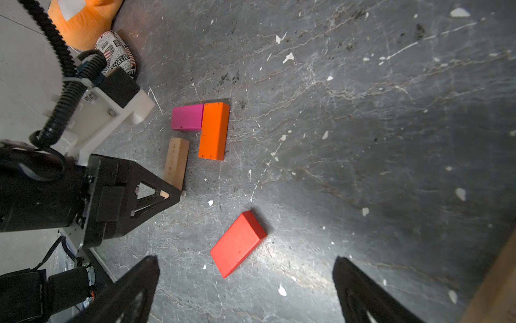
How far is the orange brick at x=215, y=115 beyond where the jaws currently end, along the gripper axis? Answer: approx. 14.0 cm
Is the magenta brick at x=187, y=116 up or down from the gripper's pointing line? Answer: up
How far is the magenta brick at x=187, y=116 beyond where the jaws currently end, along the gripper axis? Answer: approx. 16.6 cm
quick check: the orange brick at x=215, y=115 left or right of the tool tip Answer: left
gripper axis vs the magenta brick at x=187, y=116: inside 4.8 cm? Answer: no
